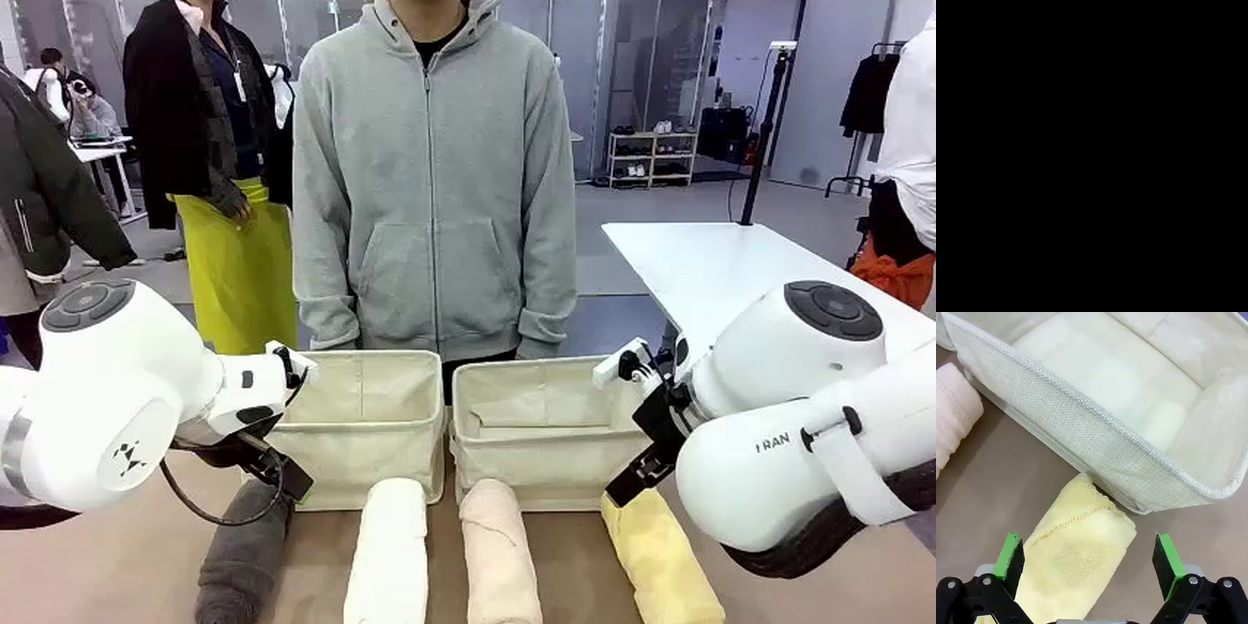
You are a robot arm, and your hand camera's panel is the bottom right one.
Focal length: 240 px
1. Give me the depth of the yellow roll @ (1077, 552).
Its depth is about 17.1 cm.
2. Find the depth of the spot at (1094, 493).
It's 18.6 cm away.
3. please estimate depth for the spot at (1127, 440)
About 13.9 cm from the camera.
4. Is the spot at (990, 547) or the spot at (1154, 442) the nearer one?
Going with the spot at (990, 547).
